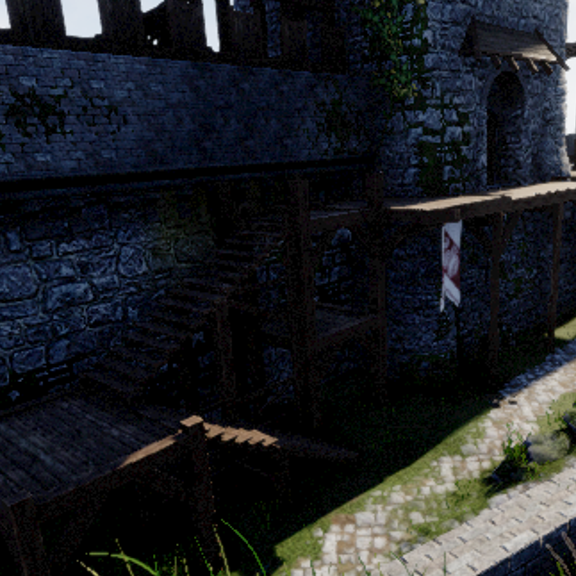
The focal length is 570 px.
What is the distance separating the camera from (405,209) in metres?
15.2

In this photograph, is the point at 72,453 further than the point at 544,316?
No

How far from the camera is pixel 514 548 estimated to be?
14.4 feet

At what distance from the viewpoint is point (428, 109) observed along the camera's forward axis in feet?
61.9

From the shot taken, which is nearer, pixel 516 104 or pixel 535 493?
pixel 535 493

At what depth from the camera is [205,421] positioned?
38.6 ft

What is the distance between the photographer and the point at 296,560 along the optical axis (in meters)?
10.7

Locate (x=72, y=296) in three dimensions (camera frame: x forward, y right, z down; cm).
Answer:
(1381, -509, 27)

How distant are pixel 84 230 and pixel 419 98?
1137 cm

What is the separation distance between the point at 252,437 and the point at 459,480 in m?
4.98

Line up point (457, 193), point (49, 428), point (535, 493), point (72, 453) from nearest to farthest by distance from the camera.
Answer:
1. point (535, 493)
2. point (72, 453)
3. point (49, 428)
4. point (457, 193)

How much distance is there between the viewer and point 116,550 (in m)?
11.4

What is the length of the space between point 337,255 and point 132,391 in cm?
1084

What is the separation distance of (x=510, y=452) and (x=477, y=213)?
22.3ft

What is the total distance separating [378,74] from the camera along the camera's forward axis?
19.7 metres

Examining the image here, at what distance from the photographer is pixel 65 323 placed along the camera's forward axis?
45.1ft

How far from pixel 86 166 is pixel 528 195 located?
525 inches

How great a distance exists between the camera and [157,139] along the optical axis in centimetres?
1446

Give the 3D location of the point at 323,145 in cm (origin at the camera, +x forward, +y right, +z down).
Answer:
(1863, 119, -450)

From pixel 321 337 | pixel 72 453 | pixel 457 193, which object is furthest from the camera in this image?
pixel 457 193

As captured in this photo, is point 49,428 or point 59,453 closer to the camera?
point 59,453

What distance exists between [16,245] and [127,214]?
9.04 ft

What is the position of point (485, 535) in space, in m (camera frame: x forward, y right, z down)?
(4.59, 1.67, 2.09)
